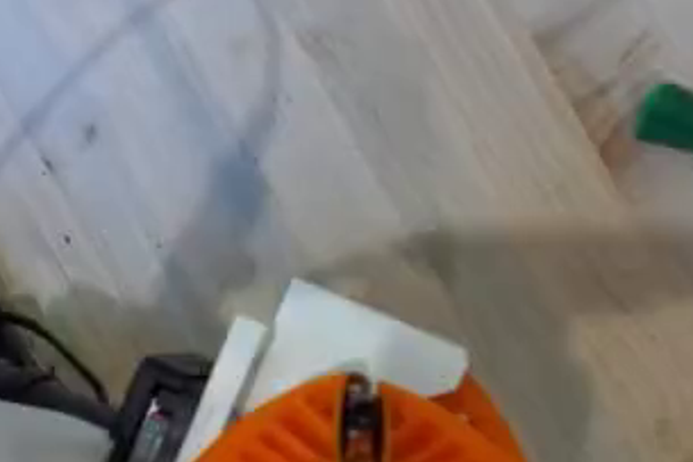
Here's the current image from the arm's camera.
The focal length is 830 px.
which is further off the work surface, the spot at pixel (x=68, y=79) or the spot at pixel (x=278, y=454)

the spot at pixel (x=278, y=454)

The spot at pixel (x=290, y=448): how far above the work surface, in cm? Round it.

approximately 27 cm

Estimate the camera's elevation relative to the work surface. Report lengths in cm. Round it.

approximately 39 cm

